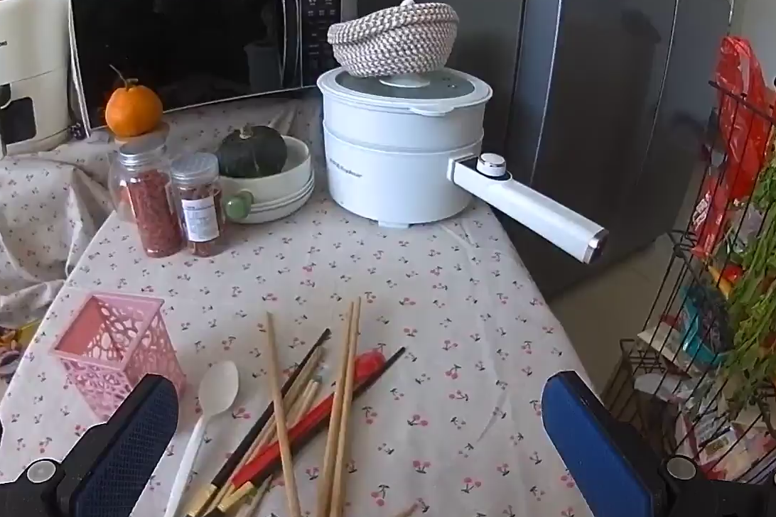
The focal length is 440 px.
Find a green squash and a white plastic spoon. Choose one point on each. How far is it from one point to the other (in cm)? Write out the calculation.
Green squash: at (254, 150), depth ≈ 56.4 cm
White plastic spoon: at (218, 385), depth ≈ 36.1 cm
Difference across the image ≈ 25.4 cm
Depth difference = 56.4 - 36.1 = 20.3 cm
Straight-line distance = √(difference across the image² + depth difference²) = √(25.4² + 20.3²) = 32.5 cm
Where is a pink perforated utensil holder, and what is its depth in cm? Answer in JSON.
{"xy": [116, 340], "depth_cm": 35.0}
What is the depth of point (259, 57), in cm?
66.6
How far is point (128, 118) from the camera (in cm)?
51.0
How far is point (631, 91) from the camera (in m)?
0.672
